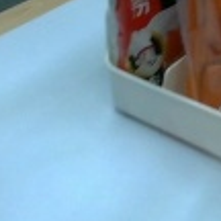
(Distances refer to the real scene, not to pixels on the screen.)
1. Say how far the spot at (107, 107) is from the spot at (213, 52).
127 mm
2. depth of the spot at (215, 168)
345 mm
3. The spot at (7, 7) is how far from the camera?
2089 mm
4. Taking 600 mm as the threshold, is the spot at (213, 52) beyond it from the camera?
no
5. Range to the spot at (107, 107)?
412 mm
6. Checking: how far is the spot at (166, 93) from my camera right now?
342 mm
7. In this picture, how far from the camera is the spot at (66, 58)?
482 mm
